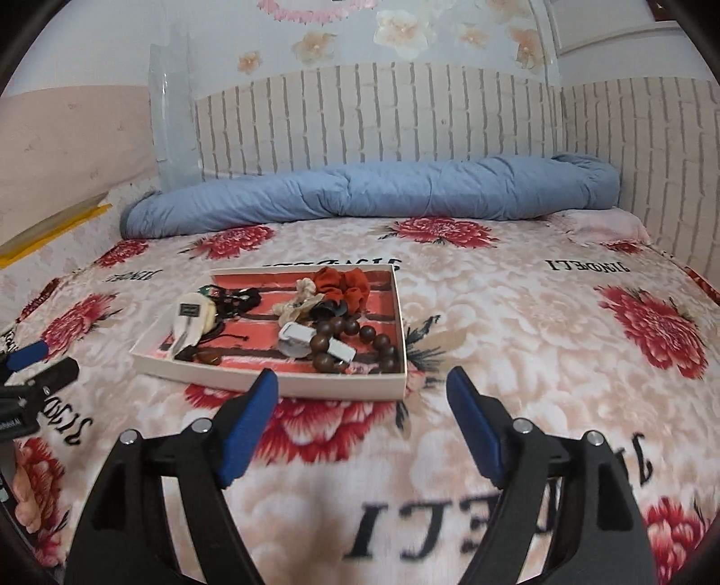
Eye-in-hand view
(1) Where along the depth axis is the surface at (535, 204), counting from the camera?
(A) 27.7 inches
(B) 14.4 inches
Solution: A
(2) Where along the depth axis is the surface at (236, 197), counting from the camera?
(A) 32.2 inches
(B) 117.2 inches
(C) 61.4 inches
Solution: A
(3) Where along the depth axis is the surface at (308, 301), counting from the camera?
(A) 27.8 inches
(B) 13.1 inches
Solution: B
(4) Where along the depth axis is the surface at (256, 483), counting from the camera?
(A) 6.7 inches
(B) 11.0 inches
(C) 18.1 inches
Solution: A
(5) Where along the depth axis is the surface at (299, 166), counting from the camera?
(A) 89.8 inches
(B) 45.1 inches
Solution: B
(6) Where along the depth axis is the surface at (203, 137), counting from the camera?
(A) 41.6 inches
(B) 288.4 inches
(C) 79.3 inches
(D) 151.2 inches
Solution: A
